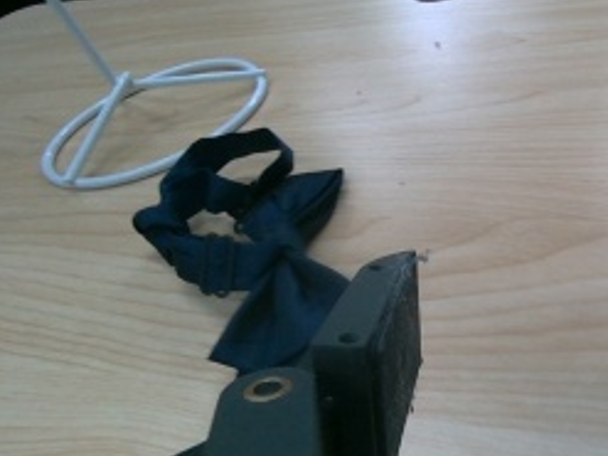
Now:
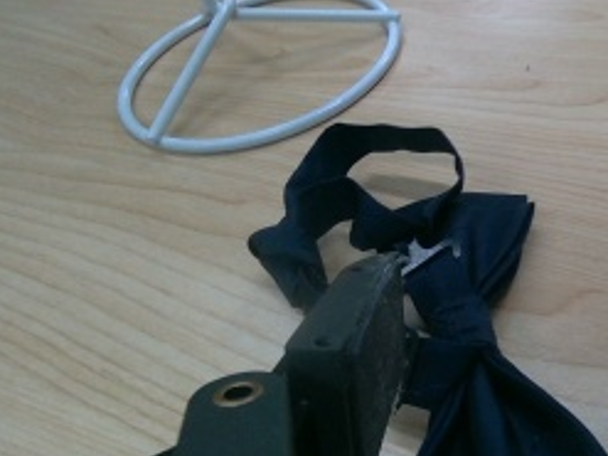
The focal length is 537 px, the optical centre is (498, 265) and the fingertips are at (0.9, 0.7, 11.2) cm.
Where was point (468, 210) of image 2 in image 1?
[296, 182]
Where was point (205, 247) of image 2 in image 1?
[109, 244]
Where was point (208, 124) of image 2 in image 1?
[114, 167]
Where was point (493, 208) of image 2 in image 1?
[316, 179]
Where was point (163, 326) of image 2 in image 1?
[73, 296]
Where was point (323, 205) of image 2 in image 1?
[190, 192]
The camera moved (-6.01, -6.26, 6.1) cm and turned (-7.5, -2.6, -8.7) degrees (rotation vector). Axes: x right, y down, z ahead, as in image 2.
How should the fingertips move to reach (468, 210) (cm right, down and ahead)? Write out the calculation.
Same point in image 1: (296, 182)
Lens distortion: small
With the camera's turn undone = (296, 182) rotated by (7.5, 2.6, 8.7) degrees = (338, 82)
Disparity in x = 338 - 468 = -130 px
Pixels from centre = 338 - 498 = -160 px
Depth = (focal length · move right - pixels from centre · move ahead) / disparity = (537 · (-6.01) - (-160) · 6.1) / (-130) = (-3227.37 - (-976)) / (-130) = -2251.37 / (-130) = 17.3 cm
Right of the camera = (x - centre x) · depth / focal length = (468 - 498) · 17.3 / 537 = -1.0 cm
Down from the camera = (y - centre y) · depth / focal length = (210 - 265) · 17.3 / 537 = -1.8 cm
From the fingertips = (right, down, depth) - fingertips = (-1.0, -1.8, 17.3) - (0.9, 0.7, 11.2) = (-1.9, -2.5, 6.1) cm
Between the fingers? no
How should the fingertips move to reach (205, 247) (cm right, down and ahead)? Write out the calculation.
Same point in image 1: (109, 244)
Lens distortion: small
With the camera's turn undone = (109, 244) rotated by (7.5, 2.6, 8.7) degrees = (150, 118)
Disparity in y = 118 - 247 = -129 px
Pixels from centre = 118 - 265 = -147 px
Depth = (focal length · move down - pixels from centre · move ahead) / disparity = (537 · (-6.26) - (-147) · 6.1) / (-129) = (-3361.62 - (-896.7)) / (-129) = -2464.92 / (-129) = 19.1 cm
Right of the camera = (x - centre x) · depth / focal length = (205 - 498) · 19.1 / 537 = -10.4 cm
Down from the camera = (y - centre y) · depth / focal length = (247 - 265) · 19.1 / 537 = -0.6 cm
From the fingertips = (right, down, depth) - fingertips = (-10.4, -0.6, 19.1) - (0.9, 0.7, 11.2) = (-11.3, -1.3, 7.9) cm
Between the fingers? no
